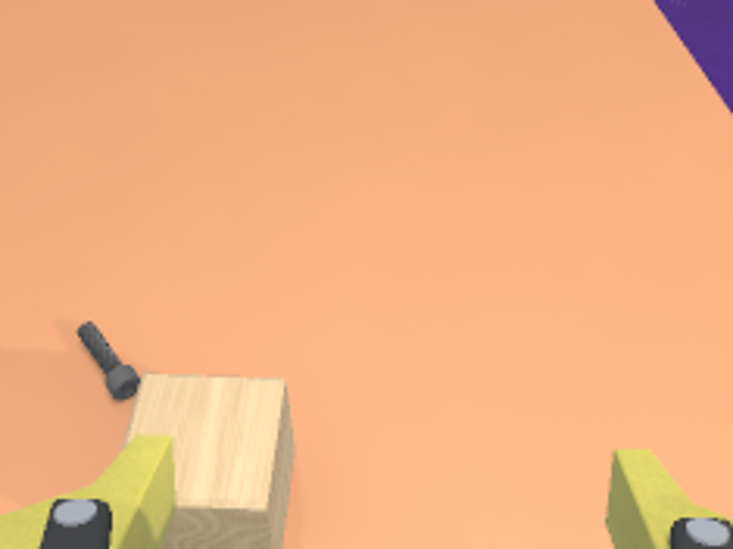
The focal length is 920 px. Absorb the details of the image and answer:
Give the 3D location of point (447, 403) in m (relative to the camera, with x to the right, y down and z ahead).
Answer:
(0.024, 0.038, 0.270)

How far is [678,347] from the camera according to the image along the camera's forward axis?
28.2 cm

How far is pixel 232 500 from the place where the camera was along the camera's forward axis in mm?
209

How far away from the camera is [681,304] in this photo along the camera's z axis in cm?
29.4

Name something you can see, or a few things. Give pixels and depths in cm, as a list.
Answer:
- block (223, 469): 21.4 cm
- bolt (110, 363): 27.3 cm

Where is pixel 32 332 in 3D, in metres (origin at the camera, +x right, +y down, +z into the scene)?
(-0.104, 0.018, 0.290)

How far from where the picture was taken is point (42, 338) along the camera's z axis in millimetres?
288

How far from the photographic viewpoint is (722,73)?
142.6 centimetres

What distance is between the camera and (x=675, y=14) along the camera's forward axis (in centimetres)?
154.2

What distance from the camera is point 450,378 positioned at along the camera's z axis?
276 mm

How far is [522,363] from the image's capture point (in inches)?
10.99
